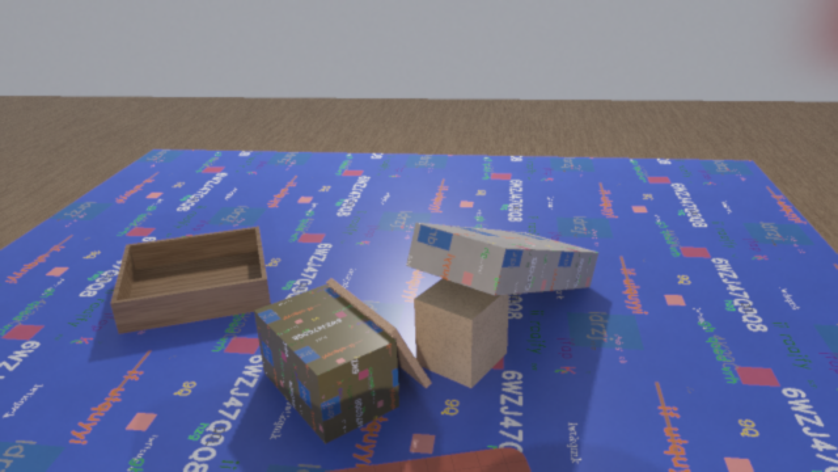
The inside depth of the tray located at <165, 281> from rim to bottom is 3.0 centimetres.
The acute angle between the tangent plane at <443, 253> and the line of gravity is 24°.
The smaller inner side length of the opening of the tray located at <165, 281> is 12.2 centimetres.
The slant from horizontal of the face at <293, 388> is 90°.
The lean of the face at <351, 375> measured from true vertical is 0°.
